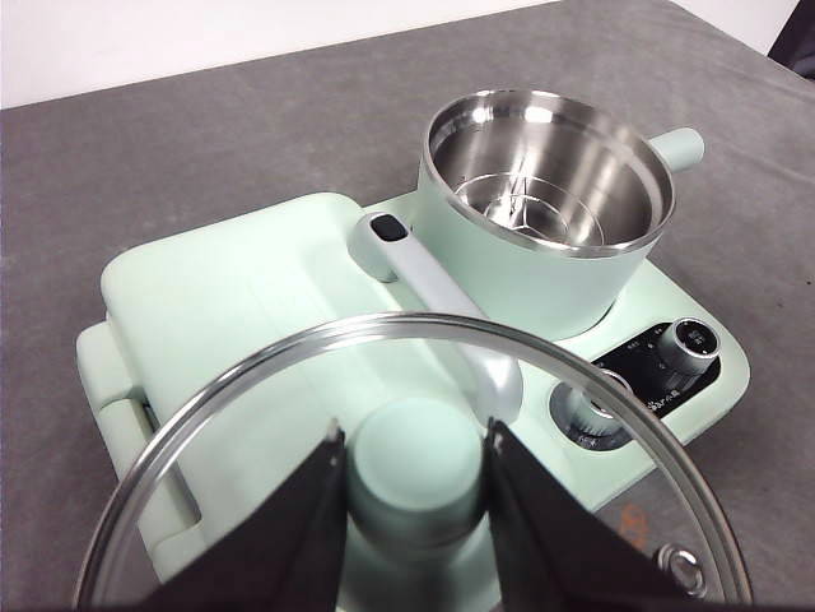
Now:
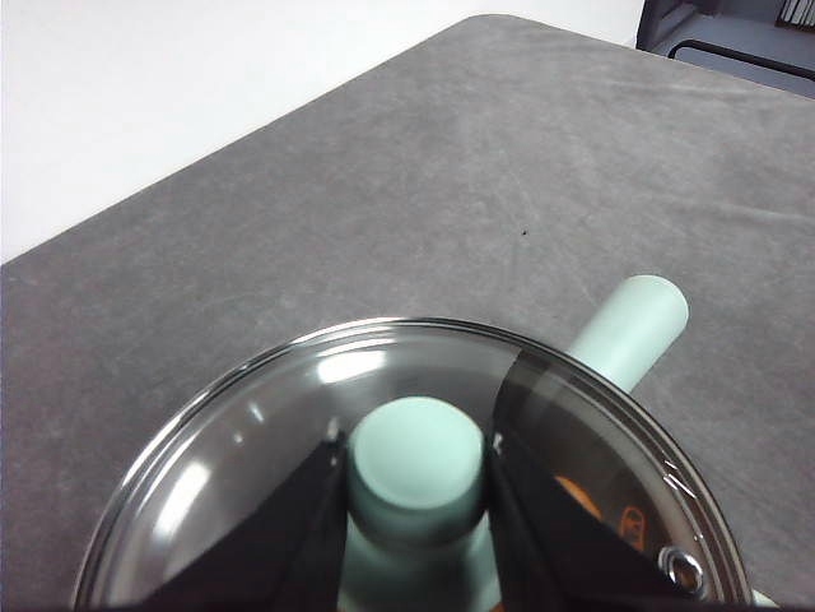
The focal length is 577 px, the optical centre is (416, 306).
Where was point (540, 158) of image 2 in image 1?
[647, 96]
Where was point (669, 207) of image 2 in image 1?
[727, 150]
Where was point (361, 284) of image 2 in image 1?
hidden
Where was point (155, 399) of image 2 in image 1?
[368, 151]
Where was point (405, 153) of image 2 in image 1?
[551, 65]
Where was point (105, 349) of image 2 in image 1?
[340, 118]
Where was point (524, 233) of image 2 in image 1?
hidden
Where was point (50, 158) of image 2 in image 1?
out of view
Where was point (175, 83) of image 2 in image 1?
out of view
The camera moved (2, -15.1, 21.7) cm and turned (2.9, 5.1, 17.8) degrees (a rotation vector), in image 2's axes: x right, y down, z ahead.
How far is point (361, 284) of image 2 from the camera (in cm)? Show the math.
Match in image 1: hidden, so can't triangulate
Estimated depth ≈ 41.7 cm
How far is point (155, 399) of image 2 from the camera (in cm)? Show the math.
Match in image 1: (368, 151)
Lens distortion: small
Corrected for the turn = (368, 151) rotated by (-2.9, -5.1, -17.8) degrees = (276, 209)
Disparity in y = 209 - 399 = -190 px
Pixels from centre = 209 - 306 = -97 px
Depth = (focal length * move down - pixels from centre * move ahead) / disparity = (577 * (-15.1) - (-97) * 21.7) / (-190) = (-8712.7 - (-2104.9)) / (-190) = -6607.8 / (-190) = 34.8 cm
